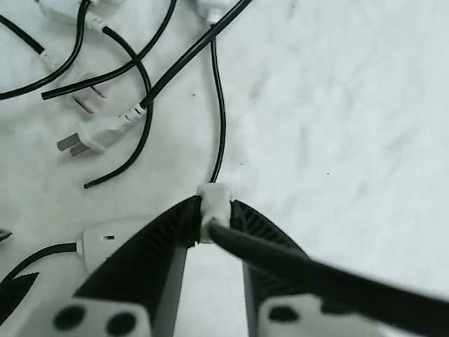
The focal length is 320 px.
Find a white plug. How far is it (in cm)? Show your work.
Position in the image: (214, 196)
Endpoints: (201, 213), (231, 211)
Span in the image = sqrt((231 - 201)^2 + (213 - 211)^2) = 30 px
Actual span ≈ 1.2 cm
Distance = focal length * actual span / span in the image = 320 * 1.2 / 30 = 12.8 cm
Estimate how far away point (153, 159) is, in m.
0.200
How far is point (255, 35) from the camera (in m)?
0.196
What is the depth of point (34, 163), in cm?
20.8
